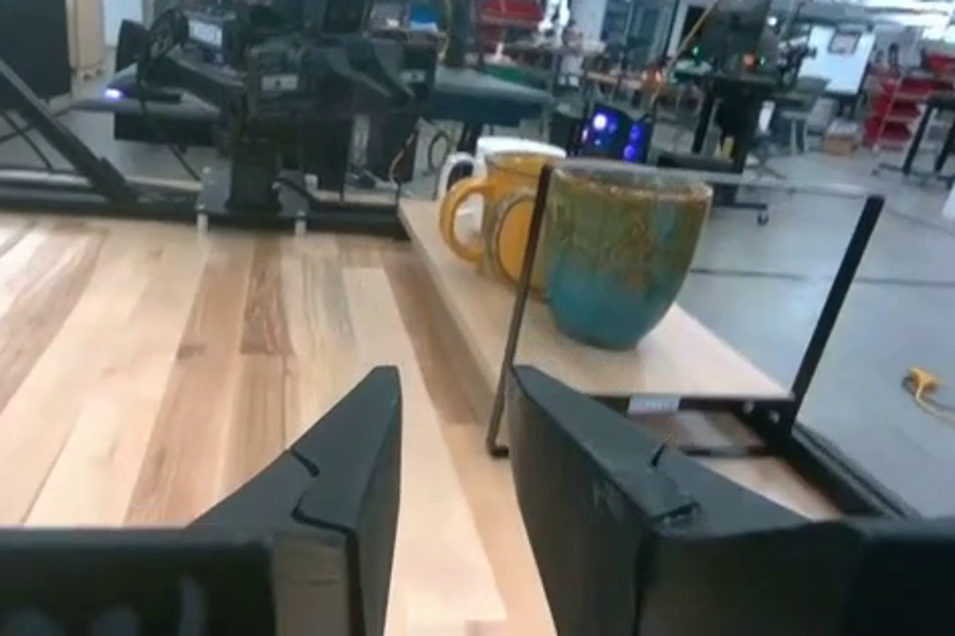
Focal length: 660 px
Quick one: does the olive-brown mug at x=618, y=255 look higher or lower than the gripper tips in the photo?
higher
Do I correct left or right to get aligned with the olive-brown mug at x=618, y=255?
right
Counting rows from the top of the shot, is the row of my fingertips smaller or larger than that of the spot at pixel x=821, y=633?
smaller
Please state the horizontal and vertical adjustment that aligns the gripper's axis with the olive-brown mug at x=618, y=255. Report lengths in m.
right: 0.134 / down: 0.078
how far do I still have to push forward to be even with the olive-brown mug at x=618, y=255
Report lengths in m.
0.299
